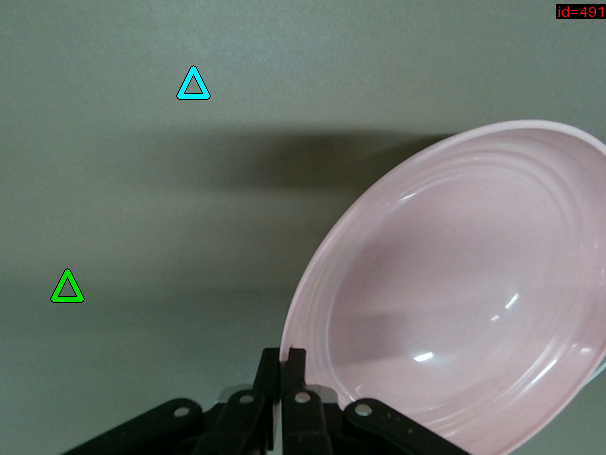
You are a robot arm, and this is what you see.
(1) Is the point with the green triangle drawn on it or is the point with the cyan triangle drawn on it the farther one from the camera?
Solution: Of the point with the green triangle drawn on it and the point with the cyan triangle drawn on it, the one farther from the camera is the point with the green triangle drawn on it.
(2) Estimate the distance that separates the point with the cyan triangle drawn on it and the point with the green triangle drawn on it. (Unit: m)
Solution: Measured in 3D, the distance from the point with the cyan triangle drawn on it to the point with the green triangle drawn on it is 0.14 m.
